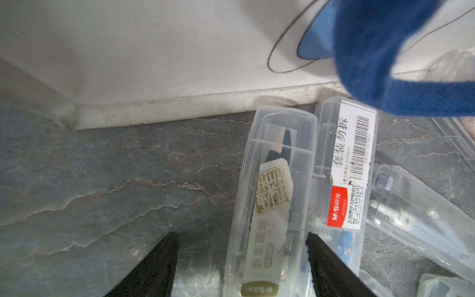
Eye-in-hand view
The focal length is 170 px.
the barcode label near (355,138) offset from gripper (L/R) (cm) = right by 7.3
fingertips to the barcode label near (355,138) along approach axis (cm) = 3.6
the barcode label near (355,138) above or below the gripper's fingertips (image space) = above
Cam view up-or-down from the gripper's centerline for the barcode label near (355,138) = up
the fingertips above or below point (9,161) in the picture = below
